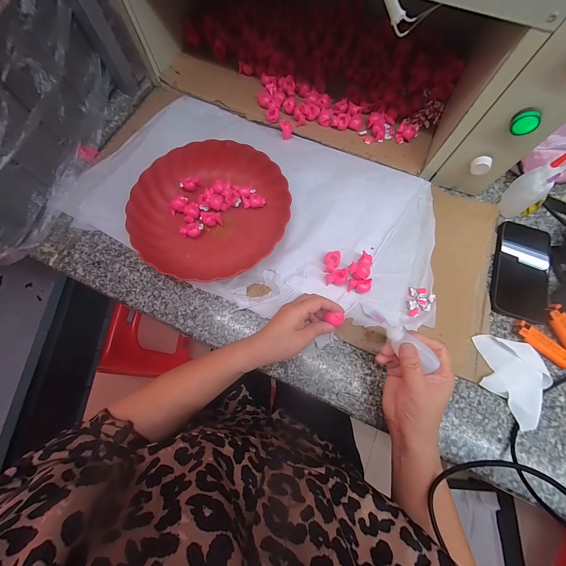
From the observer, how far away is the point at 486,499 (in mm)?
897

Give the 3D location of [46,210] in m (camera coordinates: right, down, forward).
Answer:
(-0.394, -0.121, 0.405)

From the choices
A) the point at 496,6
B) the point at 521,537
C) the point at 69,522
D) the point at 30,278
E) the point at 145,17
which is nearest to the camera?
the point at 69,522

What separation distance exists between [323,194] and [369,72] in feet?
0.955

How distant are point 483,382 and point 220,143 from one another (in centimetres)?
54.0

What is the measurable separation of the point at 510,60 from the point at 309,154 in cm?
26.9

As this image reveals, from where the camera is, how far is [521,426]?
0.330 m

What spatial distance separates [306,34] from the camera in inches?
18.49

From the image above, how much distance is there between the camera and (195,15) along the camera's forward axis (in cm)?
48.6

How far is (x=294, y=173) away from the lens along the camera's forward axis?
1.364ft

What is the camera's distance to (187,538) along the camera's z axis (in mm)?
149

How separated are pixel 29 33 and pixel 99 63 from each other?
11.5 cm

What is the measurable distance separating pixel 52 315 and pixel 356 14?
32.80 inches

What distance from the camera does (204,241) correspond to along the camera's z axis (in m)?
0.399

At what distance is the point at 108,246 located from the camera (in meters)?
0.402

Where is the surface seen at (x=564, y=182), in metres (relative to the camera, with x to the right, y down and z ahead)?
(0.520, -0.185, 0.448)

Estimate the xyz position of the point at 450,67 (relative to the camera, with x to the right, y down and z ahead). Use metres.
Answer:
(0.299, -0.385, 0.434)

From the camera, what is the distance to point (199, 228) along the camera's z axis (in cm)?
38.6

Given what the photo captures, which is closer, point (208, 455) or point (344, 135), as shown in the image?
point (208, 455)

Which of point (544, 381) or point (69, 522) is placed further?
point (544, 381)

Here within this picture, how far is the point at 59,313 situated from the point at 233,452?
0.460 m

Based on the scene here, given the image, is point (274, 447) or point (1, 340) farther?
point (1, 340)

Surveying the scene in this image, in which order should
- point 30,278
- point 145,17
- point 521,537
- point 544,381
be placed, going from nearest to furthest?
1. point 544,381
2. point 145,17
3. point 30,278
4. point 521,537
